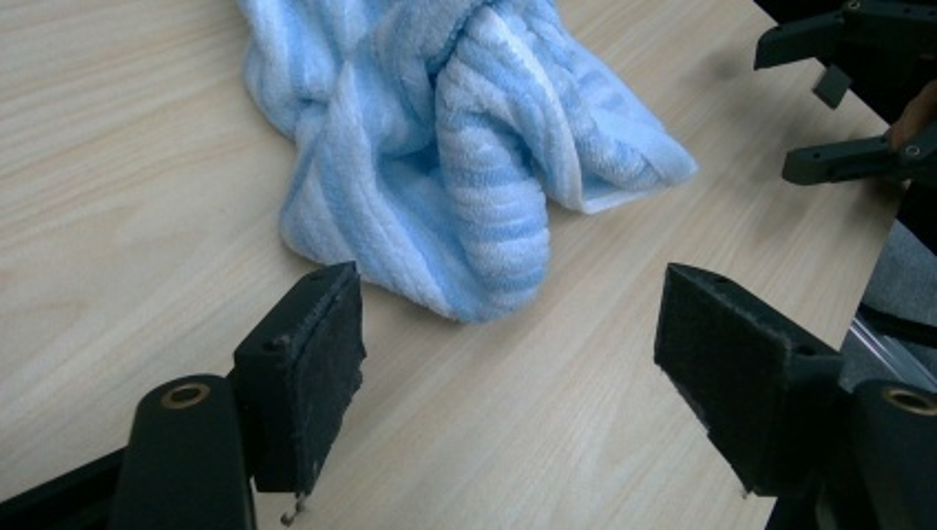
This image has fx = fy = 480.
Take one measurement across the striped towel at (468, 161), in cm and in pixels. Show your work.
Physical size ~ 15.7 cm
Endpoints: (297, 161), (692, 161)
Apparent size = 692 - 297 = 395 px
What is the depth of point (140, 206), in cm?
16.8
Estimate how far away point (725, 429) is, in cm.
8.0
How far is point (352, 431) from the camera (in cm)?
16.1
